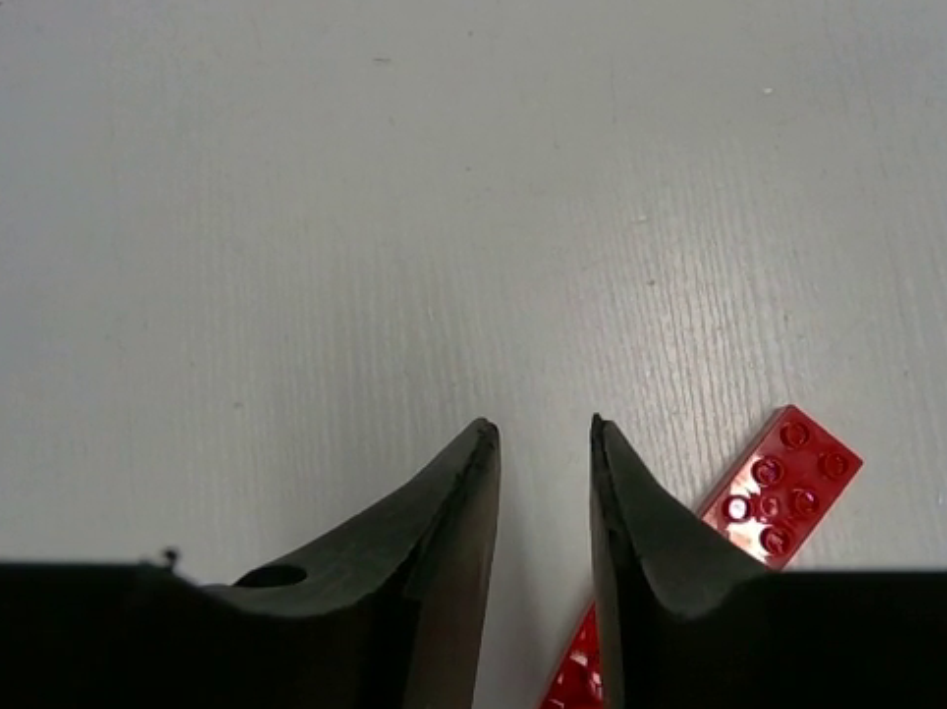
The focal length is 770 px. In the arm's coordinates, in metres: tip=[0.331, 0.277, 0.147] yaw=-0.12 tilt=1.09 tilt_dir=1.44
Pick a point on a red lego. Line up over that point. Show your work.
Red lego: at (786, 480)
Where the gripper would land: (553, 473)
Offset right in the picture ≈ 0.078 m
Offset up in the picture ≈ -0.003 m
Picture right, in the arm's axes = (cos(yaw), sin(yaw)) = (cos(-0.12), sin(-0.12)) = (0.993, -0.120)
Picture up, in the arm's axes = (-sin(yaw), cos(yaw)) = (0.120, 0.993)
Move = offset right × picture right + offset up × picture up = 0.078 × (0.993, -0.120) + (-0.003) × (0.120, 0.993) = (0.077, -0.012) m
Target = tip + move = (0.331, 0.277) + (0.077, -0.012) = (0.408, 0.265) m
Distance to move = √(0.077² + (-0.012)²) = 0.078 m
Lined up to begin with (within 0.02 m)? 0.078 ≥ 0.02, so no
